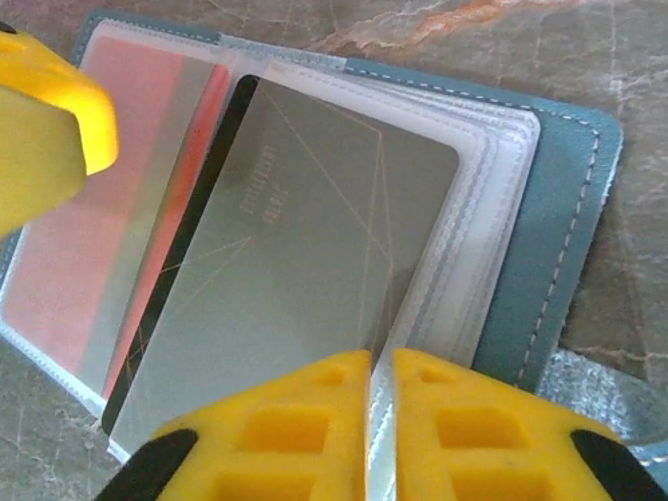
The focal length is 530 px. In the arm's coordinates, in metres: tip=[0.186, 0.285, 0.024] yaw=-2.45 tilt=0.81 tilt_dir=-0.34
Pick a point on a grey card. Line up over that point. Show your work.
Grey card: pixel (296, 263)
Spot straight below the gripper: (409, 367)
Gap right in the image ≈ -0.020 m
Gap up in the image ≈ 0.020 m
Image right, in the arm's axes = (cos(yaw), sin(yaw)) = (cos(-2.45), sin(-2.45)) = (-0.770, -0.638)
Image up, in the arm's axes = (-sin(yaw), cos(yaw)) = (0.638, -0.770)
Move = gap right · image right + gap up · image up = -0.020 · (-0.770, -0.638) + 0.020 · (0.638, -0.770) = (0.028, -0.003) m
Target = tip + move = (0.186, 0.285) + (0.028, -0.003) = (0.214, 0.282) m
Length of the move = √(0.028² + (-0.003)²) = 0.028 m
Already lined up (within 0.02 m)? 0.028 ≥ 0.02, so no
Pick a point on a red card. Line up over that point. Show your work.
Red card: pixel (89, 223)
Spot straight below the gripper: (409, 367)
Gap right in the image ≈ -0.090 m
Gap up in the image ≈ 0.032 m
Image right, in the arm's axes = (cos(yaw), sin(yaw)) = (cos(-2.45), sin(-2.45)) = (-0.770, -0.638)
Image up, in the arm's axes = (-sin(yaw), cos(yaw)) = (0.638, -0.770)
Move = gap right · image right + gap up · image up = -0.090 · (-0.770, -0.638) + 0.032 · (0.638, -0.770) = (0.090, 0.033) m
Target = tip + move = (0.186, 0.285) + (0.090, 0.033) = (0.276, 0.318) m
Length of the move = √(0.090² + 0.033²) = 0.096 m
Already lined up (within 0.02 m)? 0.096 ≥ 0.02, so no
